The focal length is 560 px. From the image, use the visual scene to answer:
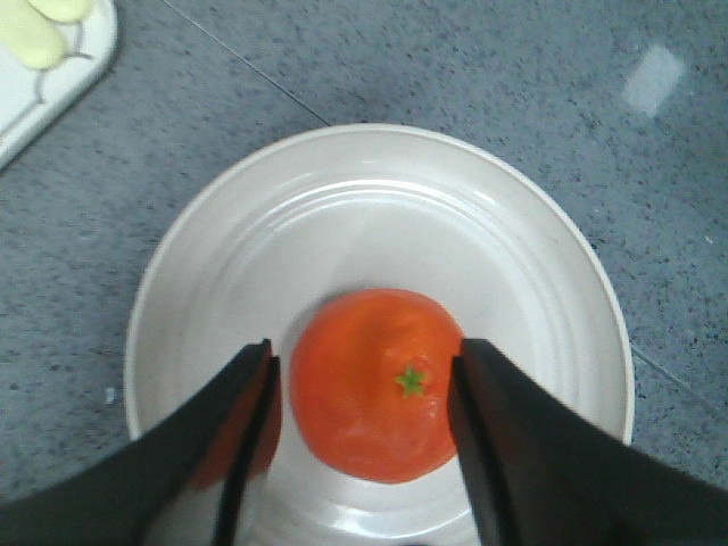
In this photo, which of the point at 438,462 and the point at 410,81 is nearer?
the point at 438,462

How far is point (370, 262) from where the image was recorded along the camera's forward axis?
244 mm

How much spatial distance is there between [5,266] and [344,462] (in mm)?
159

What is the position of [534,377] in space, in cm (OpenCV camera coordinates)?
(7.2, 5.5, 23.8)

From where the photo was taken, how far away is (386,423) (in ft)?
0.566

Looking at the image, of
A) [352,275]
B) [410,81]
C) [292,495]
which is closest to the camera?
[292,495]

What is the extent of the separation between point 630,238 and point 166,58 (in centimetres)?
23.0

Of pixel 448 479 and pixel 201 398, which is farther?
pixel 448 479

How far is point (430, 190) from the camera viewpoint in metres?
0.246

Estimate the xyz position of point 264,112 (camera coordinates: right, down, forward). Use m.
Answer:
(-0.046, -0.062, 0.257)

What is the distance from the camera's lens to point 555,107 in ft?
0.896

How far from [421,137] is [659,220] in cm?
12.5

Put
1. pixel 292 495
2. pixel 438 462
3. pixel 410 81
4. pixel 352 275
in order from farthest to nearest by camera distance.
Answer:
1. pixel 410 81
2. pixel 352 275
3. pixel 292 495
4. pixel 438 462

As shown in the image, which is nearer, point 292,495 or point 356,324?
point 356,324

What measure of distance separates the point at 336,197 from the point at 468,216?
5.9 centimetres

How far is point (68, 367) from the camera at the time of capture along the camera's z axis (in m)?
0.221

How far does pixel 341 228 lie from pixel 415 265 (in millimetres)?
37

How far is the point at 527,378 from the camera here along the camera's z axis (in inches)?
3.88

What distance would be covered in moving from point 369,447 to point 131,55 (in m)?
0.201

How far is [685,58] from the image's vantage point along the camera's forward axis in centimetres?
28.8

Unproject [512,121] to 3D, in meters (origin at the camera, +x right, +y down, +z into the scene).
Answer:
(0.071, -0.061, 0.269)

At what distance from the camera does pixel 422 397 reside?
6.85 inches

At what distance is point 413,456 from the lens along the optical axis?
175 millimetres
